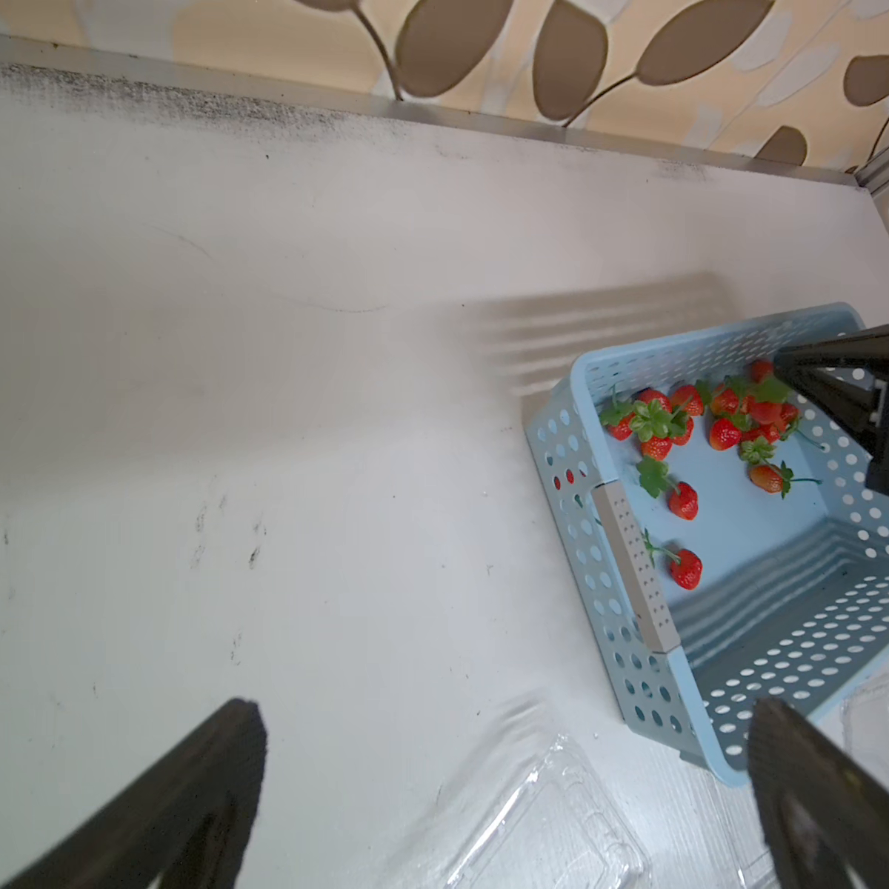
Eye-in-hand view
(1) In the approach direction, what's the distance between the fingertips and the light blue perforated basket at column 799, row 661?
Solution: around 16 cm
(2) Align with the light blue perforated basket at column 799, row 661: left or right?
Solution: right
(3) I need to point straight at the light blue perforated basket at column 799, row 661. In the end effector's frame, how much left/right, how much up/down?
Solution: right 18 cm, down 17 cm
